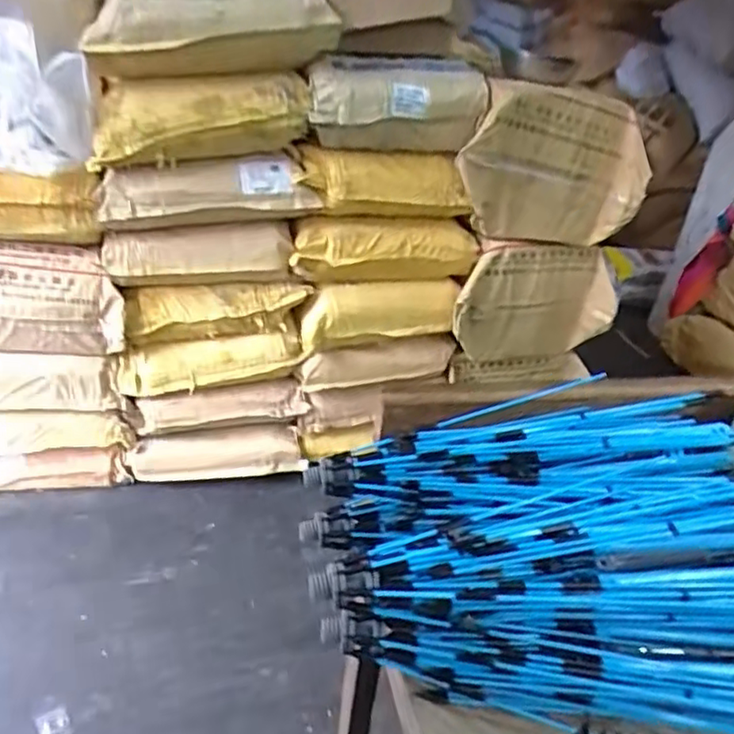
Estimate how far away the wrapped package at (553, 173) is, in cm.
131.8
